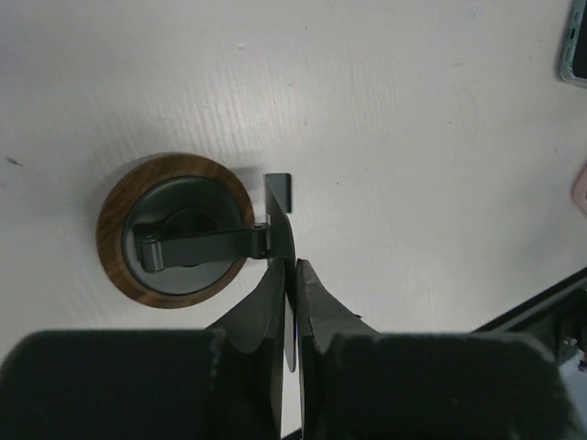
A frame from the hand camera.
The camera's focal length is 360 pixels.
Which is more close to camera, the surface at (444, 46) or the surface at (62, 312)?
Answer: I'd say the surface at (62, 312).
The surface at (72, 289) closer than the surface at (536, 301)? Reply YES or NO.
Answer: YES.
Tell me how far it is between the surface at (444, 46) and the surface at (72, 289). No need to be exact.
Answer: About 0.30 m, straight-line.
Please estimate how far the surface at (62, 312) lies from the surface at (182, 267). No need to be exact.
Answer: About 0.07 m apart.
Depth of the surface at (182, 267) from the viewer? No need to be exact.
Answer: That's 0.21 m.
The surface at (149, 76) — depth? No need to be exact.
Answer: 0.19 m from the camera.
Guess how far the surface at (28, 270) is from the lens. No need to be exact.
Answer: Looks like 0.19 m.
